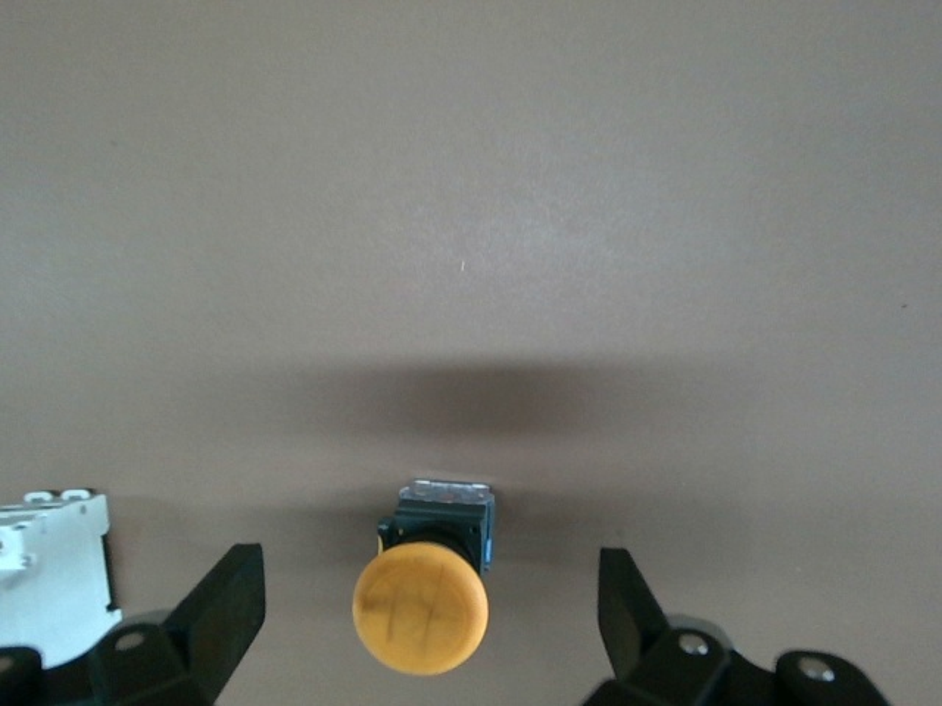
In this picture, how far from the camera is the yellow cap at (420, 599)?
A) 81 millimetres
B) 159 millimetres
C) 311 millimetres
B)
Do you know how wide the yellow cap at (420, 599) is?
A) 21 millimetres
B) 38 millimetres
B)
